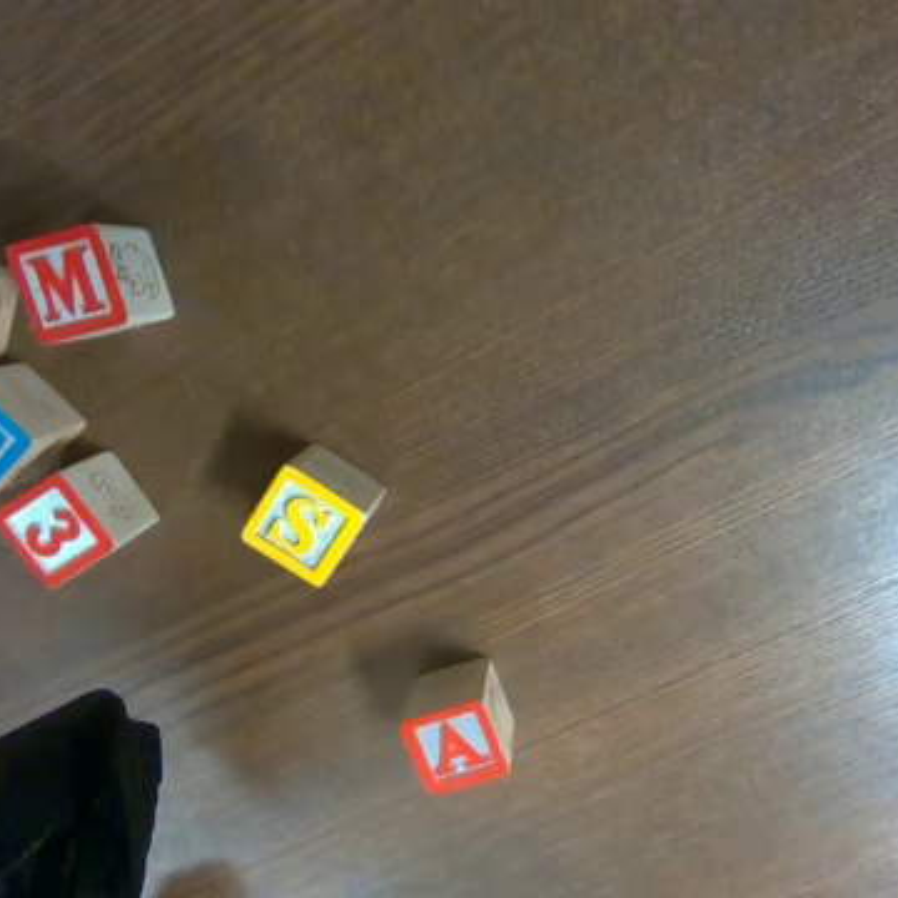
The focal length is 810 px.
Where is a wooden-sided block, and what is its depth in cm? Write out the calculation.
Position in the image: (457, 727)
Endpoints: (441, 672), (475, 784)
Size in the image = √((475 − 441)² + (784 − 672)²) = 117 px
Actual size ≈ 4.0 cm
Distance = focal length × actual size / size in the image = 810 × 4.0 / 117 = 27.7 cm
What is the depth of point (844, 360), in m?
0.27
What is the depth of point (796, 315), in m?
0.27
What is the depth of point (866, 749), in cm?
30.3
